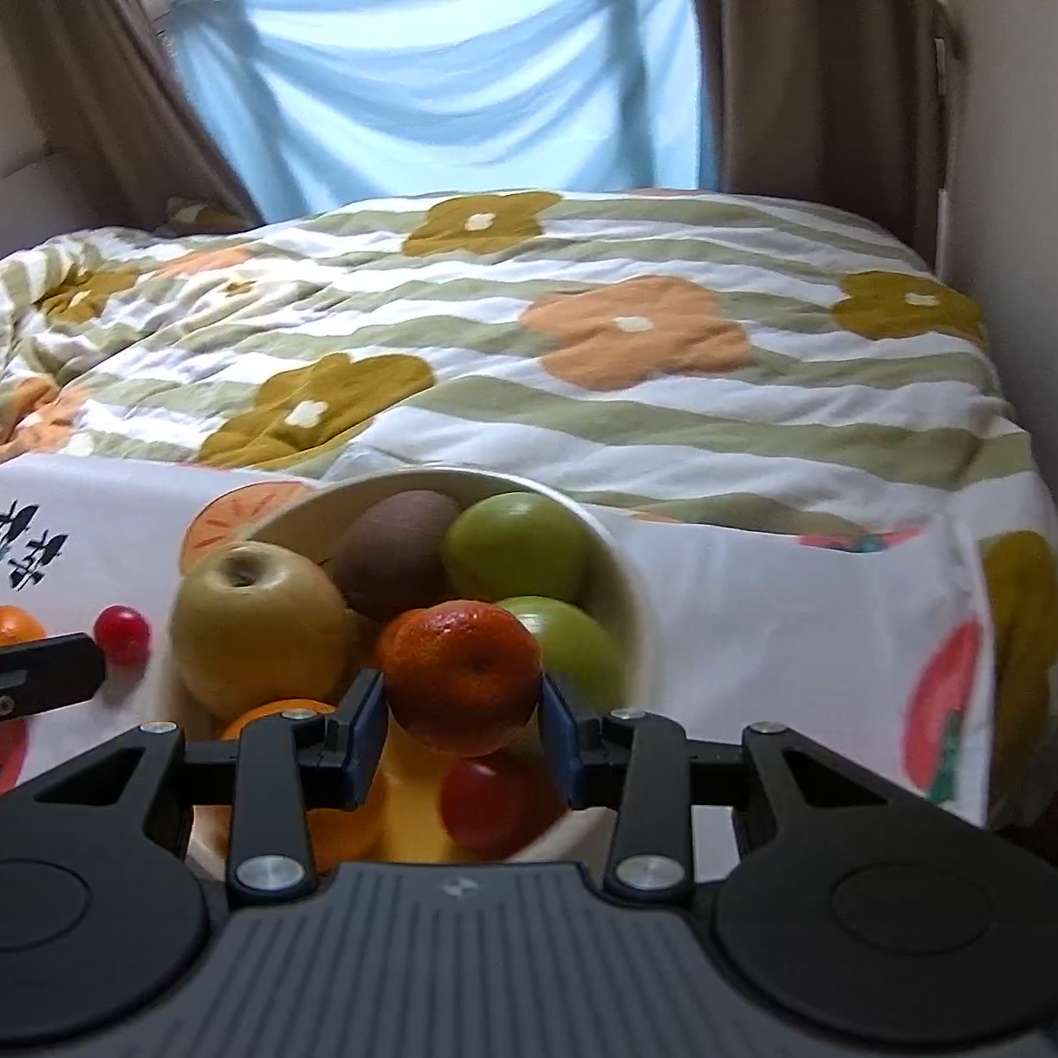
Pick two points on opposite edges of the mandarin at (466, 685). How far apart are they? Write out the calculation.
Physical span ≈ 3.4 cm
Edge pixels: (442, 603), (487, 754)
Apparent span = √((487 − 442)² + (754 − 603)²) = 158 px
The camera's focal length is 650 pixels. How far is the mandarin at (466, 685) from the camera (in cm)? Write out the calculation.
Depth = focal length × physical span ÷ apparent span = 650 × 3.4 ÷ 158 = 14.0 cm
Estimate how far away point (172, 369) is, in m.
0.972
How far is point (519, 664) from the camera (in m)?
0.133
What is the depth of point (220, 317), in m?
1.036
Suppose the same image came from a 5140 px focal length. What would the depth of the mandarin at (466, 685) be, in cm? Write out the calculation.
Depth = focal length × physical span ÷ apparent span = 5140 × 3.4 ÷ 158 = 110.6 cm
